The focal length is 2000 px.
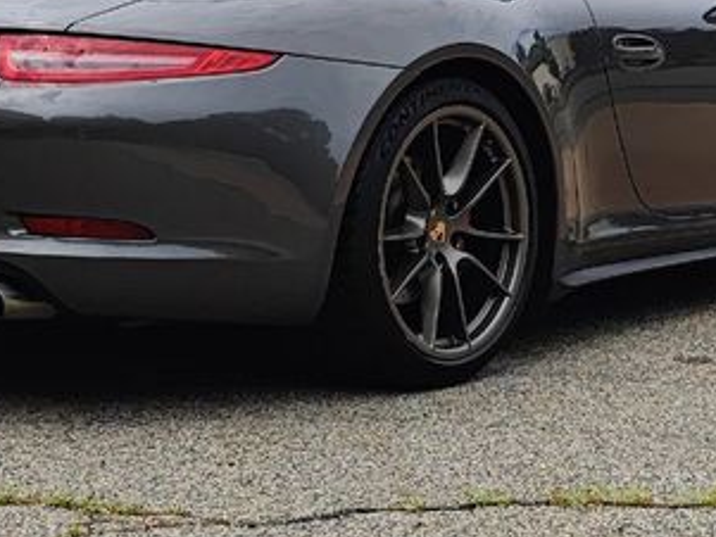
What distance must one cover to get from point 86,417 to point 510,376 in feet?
3.39

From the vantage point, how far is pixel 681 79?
16.7ft

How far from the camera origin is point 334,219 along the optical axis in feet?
13.6

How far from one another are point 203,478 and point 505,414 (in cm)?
80

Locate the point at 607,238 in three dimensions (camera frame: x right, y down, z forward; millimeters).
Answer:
(613, -73, 4918)

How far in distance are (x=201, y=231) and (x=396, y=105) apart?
1.81 ft

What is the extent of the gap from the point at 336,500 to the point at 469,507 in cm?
24

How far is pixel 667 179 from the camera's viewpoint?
5.08 metres

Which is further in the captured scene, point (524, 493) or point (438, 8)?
point (438, 8)

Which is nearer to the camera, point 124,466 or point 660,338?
point 124,466

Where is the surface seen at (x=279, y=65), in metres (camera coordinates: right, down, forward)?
(-0.16, -0.42, 4.07)

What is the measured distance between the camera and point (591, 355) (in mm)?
4904

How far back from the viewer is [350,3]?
426 centimetres

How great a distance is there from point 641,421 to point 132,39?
51.4 inches

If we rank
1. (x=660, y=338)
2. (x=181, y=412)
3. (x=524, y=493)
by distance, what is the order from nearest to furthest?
(x=524, y=493) < (x=181, y=412) < (x=660, y=338)

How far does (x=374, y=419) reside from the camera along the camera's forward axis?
4.18 metres

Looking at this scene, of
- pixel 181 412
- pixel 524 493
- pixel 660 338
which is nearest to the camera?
pixel 524 493

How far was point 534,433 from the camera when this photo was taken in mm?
4052

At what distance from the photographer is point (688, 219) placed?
5.17 meters

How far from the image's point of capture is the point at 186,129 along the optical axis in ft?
13.0

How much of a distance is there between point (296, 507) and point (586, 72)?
1694 millimetres

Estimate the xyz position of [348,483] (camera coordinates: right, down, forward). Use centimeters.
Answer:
(-2, 39, 366)

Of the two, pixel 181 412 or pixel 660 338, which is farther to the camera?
pixel 660 338
